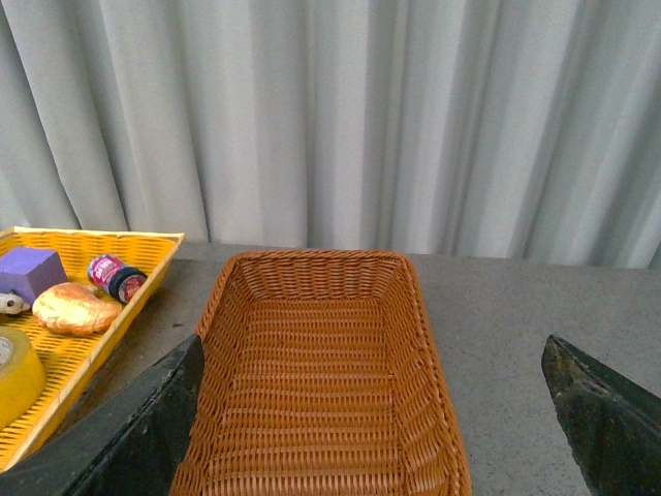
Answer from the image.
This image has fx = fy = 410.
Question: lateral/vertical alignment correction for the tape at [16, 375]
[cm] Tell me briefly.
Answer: Roughly 31.5 cm to the left and 23.2 cm down.

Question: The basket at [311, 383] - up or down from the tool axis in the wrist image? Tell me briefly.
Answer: Looks like down.

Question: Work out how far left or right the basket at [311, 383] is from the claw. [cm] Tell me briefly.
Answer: 2.9 cm to the left or so.

